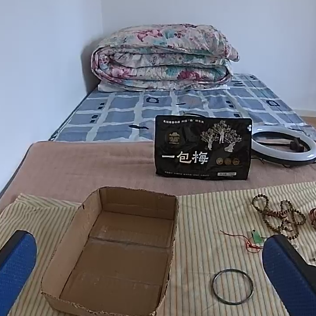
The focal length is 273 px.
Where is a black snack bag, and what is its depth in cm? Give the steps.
Location: (204, 153)
Endpoints: (154, 144), (251, 150)
Apparent size = sqrt((251 - 154)^2 + (150 - 144)^2) = 97 px
True size: about 23.4 cm
Depth = focal length * true size / apparent size = 273 * 23.4 / 97 = 65.9 cm
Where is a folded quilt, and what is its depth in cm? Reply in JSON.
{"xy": [164, 58], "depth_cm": 128.6}
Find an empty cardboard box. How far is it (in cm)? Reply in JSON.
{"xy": [118, 254], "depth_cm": 45.4}
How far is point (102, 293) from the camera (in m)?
0.383
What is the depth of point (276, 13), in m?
1.505
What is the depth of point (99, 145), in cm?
81.8
